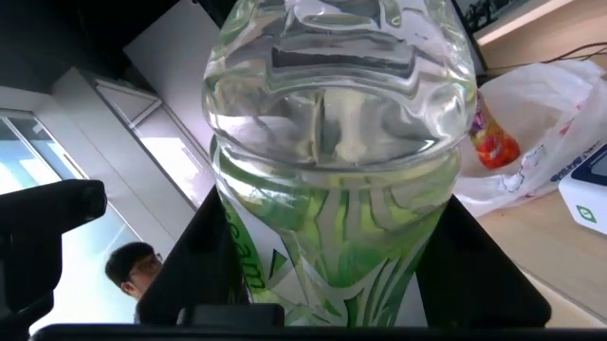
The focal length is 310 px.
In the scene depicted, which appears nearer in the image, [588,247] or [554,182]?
[588,247]

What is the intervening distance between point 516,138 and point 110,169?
2695 mm

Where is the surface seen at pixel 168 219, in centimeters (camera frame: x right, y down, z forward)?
(-109.9, 40.1, 251.0)

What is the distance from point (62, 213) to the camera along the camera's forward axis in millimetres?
199

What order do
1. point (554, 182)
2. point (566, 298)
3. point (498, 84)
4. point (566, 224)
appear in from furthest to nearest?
point (498, 84)
point (554, 182)
point (566, 224)
point (566, 298)

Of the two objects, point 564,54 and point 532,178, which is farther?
point 564,54

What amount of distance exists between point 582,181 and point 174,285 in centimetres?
38.5

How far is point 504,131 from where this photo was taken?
22.56 inches

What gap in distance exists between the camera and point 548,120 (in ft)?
1.846

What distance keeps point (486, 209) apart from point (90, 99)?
2.783 meters

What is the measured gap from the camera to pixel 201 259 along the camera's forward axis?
0.253 feet

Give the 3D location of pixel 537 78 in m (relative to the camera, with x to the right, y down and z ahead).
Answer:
(0.420, -0.166, 0.551)

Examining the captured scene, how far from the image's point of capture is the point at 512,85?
22.69 inches

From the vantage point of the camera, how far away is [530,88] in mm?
563

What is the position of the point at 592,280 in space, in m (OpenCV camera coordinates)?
(0.269, 0.103, 0.286)

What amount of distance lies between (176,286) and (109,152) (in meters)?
2.810

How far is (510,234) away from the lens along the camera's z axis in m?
0.409

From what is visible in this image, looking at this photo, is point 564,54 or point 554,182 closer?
point 554,182

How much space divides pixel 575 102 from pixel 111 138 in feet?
8.994

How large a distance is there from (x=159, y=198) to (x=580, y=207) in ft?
8.591

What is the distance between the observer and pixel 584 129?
416 millimetres

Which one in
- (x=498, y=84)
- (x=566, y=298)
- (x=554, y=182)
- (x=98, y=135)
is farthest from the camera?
(x=98, y=135)

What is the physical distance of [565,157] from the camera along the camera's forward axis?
16.44 inches
